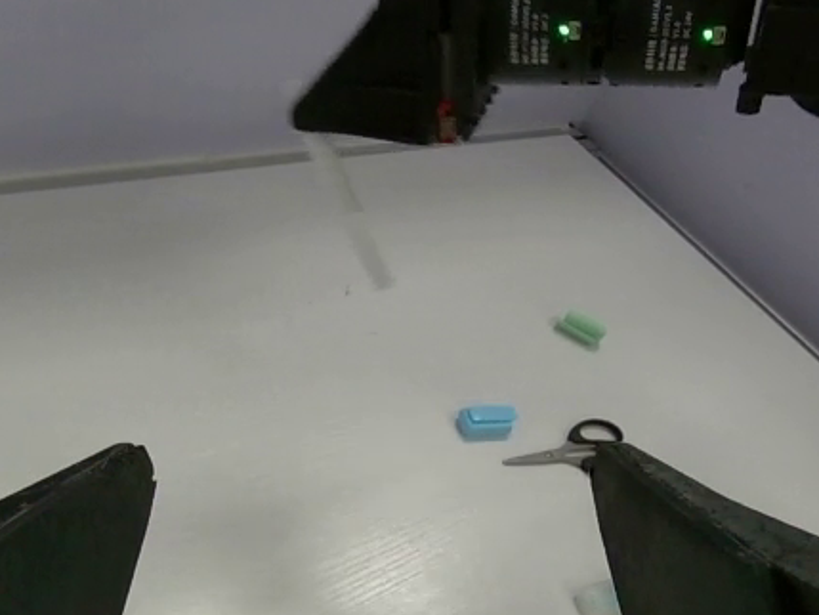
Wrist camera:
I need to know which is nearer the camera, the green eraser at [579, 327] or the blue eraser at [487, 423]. the blue eraser
